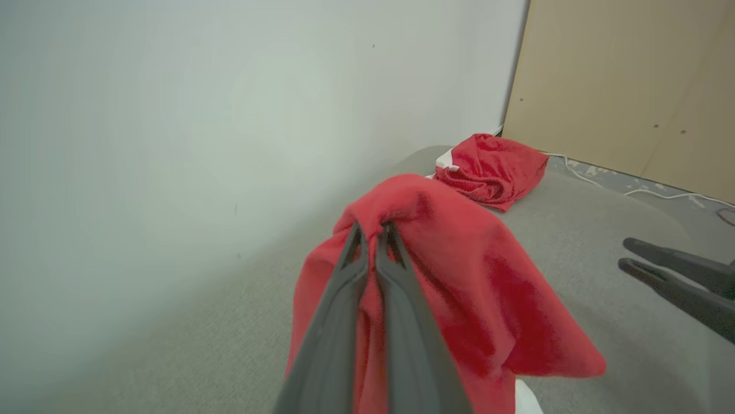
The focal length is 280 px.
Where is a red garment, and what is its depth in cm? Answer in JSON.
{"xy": [501, 165], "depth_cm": 43.1}
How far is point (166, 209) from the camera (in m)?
0.383
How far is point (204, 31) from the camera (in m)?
0.350
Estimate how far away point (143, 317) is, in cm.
40.2
